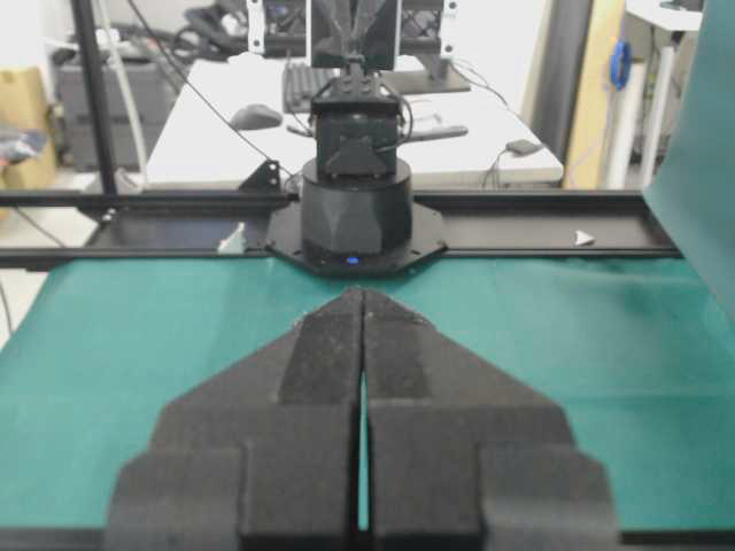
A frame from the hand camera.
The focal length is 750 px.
Relative to the camera, is the point at <551, 434> farther off than the point at <541, 342>? Return a boolean.
Answer: false
The point at <672, 176> from the point at <541, 342>, distance?
Answer: about 285 mm
How far off is the point at <384, 170> from the point at <170, 155>?
Answer: about 462 mm
Which of the point at <672, 176> and the point at <170, 155> is at the greater distance from the camera?
Answer: the point at <170, 155>
Of the point at <384, 170> and the point at <633, 226>, which sits deeper in the scene?
Answer: the point at <633, 226>
What is the distance between the point at <277, 83> and the point at <551, 434>, measured point to point?
Answer: about 1480 mm
